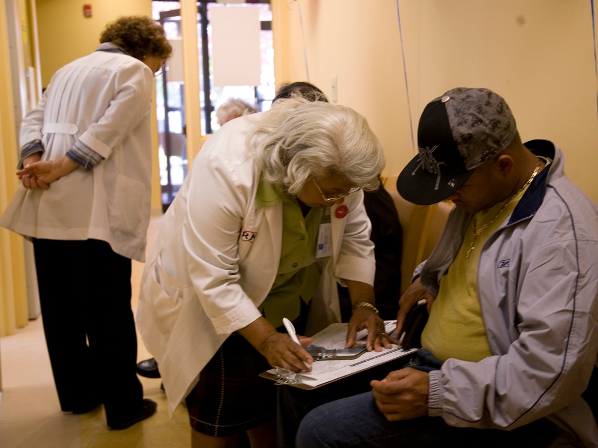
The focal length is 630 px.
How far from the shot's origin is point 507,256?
1.38 m

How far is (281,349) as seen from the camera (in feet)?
5.28

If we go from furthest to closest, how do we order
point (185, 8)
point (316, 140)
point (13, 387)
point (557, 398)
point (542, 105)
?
point (185, 8) > point (13, 387) > point (542, 105) > point (316, 140) > point (557, 398)

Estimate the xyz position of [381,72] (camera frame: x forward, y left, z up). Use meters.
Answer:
(3.26, -0.43, 0.78)

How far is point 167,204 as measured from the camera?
804 centimetres

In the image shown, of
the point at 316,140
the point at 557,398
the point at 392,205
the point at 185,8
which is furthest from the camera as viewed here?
the point at 185,8

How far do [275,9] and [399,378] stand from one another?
4.47 metres

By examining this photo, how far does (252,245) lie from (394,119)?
1.62 meters

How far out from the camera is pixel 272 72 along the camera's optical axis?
540 centimetres

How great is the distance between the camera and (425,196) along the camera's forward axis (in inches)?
57.1

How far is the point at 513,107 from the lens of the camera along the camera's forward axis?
2056 millimetres

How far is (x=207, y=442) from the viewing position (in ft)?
6.22

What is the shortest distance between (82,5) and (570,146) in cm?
651

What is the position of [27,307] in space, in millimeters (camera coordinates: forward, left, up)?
(4088, 1737, -533)

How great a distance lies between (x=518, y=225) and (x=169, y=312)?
1011mm

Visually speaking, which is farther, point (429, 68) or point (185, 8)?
point (185, 8)

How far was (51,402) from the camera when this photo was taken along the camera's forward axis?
2989mm

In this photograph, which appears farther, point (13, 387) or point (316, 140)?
point (13, 387)

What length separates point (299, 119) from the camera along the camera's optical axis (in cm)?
165

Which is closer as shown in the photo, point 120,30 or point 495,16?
point 495,16

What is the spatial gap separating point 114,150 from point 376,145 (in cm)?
137

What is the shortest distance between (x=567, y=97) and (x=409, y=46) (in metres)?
1.24

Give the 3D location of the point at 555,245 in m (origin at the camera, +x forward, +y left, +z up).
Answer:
(1.27, -0.52, -0.04)
